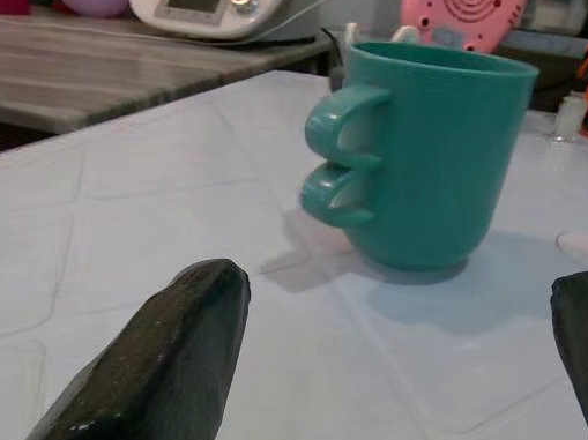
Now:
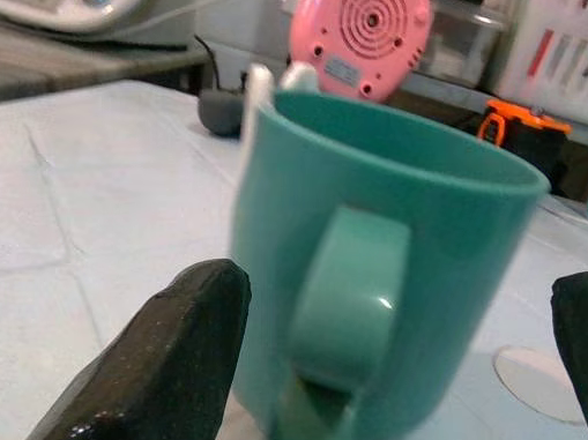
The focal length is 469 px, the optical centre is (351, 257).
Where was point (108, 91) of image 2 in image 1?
[260, 80]
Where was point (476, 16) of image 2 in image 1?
out of view
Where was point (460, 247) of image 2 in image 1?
[483, 110]
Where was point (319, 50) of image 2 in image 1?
[426, 21]
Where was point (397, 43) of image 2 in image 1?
[497, 3]
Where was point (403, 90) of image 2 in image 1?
[505, 47]
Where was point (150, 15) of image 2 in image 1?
[286, 15]
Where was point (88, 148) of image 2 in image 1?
[255, 117]
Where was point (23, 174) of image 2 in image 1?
[220, 135]
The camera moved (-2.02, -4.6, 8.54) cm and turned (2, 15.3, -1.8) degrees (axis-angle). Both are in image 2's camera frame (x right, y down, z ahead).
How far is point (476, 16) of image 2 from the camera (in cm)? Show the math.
Same point in image 1: out of view, so can't triangulate
Depth by eye ~ 50.4 cm
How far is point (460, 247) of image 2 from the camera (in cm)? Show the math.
Same point in image 1: (483, 110)
Lens distortion: small
With the camera's turn undone = (483, 110) rotated by (-2, -15.3, 1.8) degrees = (358, 135)
Shift in y = 135 - 247 = -112 px
Pixels from centre = 135 - 257 = -122 px
Depth = (focal length * move down - pixels from centre * move ahead) / shift = (469 * (-4.6) - (-122) * 8.54) / (-112) = (-2157.4 - (-1041.88)) / (-112) = -1115.52 / (-112) = 10.0 cm
